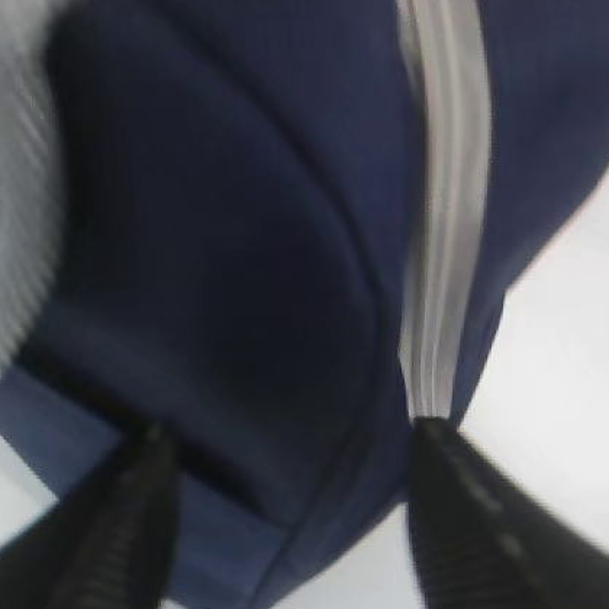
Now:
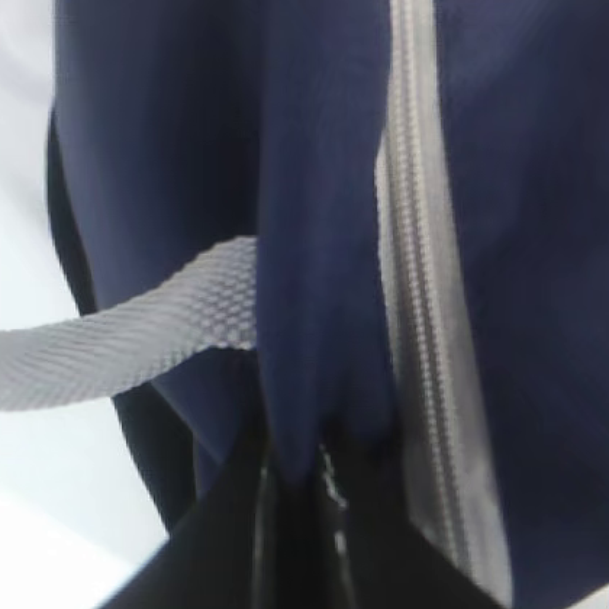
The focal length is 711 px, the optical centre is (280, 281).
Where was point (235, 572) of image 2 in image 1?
on the gripper
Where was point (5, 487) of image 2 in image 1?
out of view
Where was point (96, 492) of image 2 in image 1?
out of view
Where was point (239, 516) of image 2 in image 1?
on the gripper
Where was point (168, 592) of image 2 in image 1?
on the gripper
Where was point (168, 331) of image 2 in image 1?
moved
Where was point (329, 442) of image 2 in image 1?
on the gripper
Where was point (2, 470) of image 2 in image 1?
out of view
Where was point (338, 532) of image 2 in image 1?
on the gripper
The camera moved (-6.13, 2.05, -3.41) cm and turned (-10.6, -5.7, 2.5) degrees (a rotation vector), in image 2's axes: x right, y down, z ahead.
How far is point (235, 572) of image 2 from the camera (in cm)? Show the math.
In image 1: it moves with the camera, so can't triangulate
Estimated depth ~ 7.3 cm
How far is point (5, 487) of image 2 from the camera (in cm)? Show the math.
In image 1: out of view, so can't triangulate
Estimated depth ~ 30.6 cm
